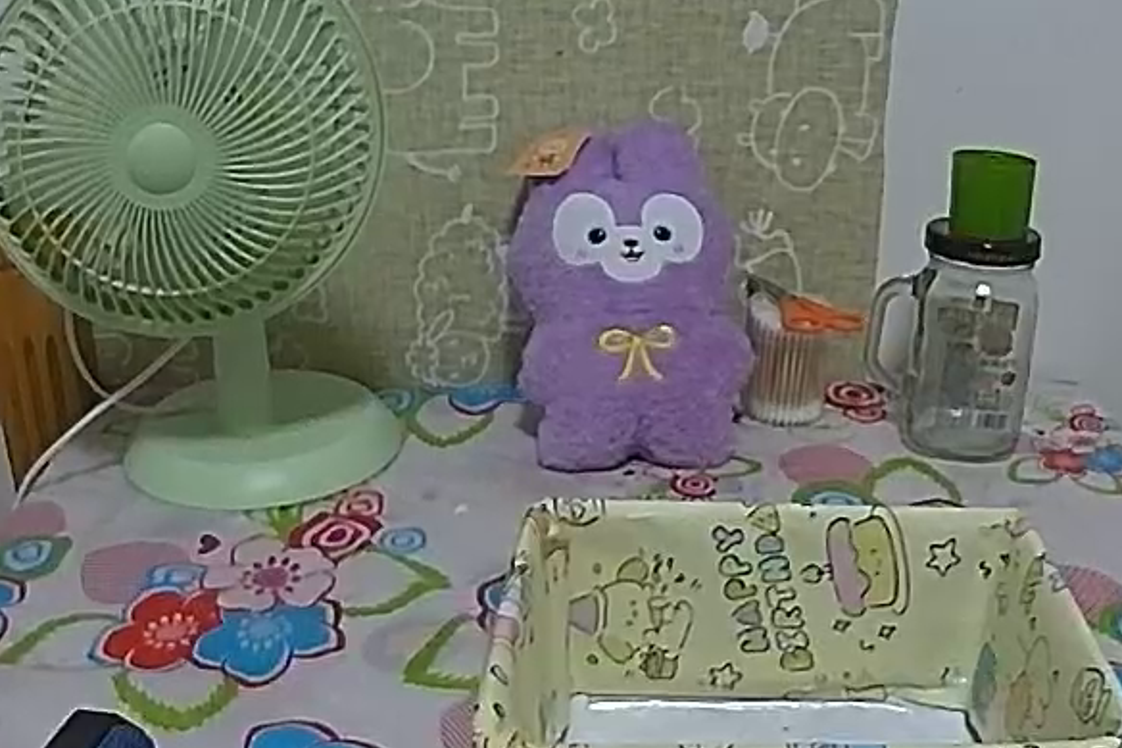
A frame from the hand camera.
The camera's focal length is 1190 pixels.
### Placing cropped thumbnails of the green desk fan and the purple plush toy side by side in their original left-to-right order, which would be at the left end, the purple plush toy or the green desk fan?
The green desk fan

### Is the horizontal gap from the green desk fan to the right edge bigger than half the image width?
Yes

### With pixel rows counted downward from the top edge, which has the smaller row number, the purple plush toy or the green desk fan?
The green desk fan

